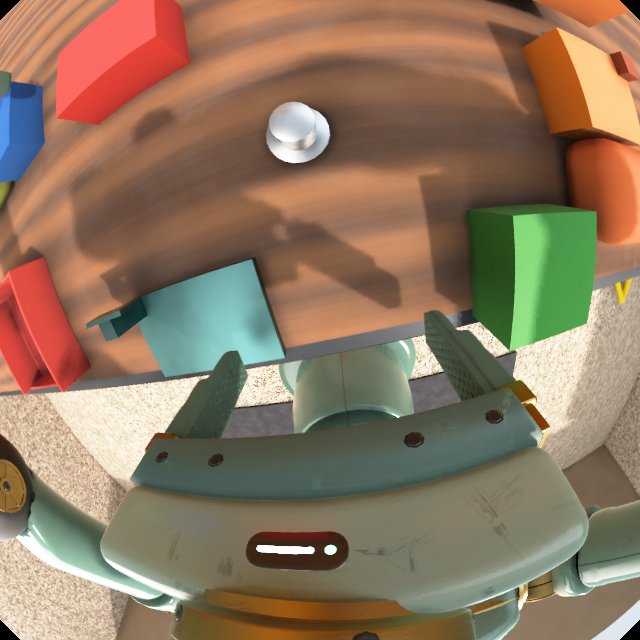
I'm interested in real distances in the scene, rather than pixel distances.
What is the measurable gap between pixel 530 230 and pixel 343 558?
0.14 metres

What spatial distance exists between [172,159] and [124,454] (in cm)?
258.0

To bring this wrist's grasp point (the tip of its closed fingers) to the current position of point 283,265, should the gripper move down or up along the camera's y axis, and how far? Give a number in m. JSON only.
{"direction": "up", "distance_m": 0.050}

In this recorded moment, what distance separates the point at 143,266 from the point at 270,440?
169mm

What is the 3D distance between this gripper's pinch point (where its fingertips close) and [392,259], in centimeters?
6.6

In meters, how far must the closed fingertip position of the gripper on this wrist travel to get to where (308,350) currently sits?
0.04

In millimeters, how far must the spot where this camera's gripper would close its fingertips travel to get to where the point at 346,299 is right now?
35

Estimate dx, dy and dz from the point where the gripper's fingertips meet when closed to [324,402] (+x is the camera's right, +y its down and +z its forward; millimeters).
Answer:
(4, 173, 433)

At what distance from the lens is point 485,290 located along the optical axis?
0.466 feet

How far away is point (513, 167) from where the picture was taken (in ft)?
0.40

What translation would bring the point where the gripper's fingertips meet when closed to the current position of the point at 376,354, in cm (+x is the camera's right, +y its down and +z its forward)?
(14.9, 7.9, 55.8)

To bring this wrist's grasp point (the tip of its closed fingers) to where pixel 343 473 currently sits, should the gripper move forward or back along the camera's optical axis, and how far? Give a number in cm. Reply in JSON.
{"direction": "back", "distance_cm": 10.2}

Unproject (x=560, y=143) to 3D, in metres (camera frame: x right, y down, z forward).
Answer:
(0.182, -0.134, 0.107)

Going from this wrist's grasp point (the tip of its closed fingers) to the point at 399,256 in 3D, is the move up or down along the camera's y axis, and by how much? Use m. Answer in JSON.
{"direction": "up", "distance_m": 0.055}

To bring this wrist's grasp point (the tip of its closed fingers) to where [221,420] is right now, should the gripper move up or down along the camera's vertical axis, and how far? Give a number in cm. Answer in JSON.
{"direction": "down", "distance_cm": 3.4}

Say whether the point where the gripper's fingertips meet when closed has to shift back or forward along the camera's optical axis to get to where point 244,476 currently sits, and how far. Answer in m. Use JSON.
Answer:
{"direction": "back", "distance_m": 0.098}

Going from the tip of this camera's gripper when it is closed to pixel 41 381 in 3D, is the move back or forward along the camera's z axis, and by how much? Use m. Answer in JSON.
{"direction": "forward", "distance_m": 0.050}

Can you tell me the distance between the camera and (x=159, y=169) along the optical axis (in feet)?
0.44

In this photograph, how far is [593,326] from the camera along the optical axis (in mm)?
1003

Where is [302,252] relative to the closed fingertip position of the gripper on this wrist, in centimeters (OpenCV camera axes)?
(-1.7, -5.7, 0.5)
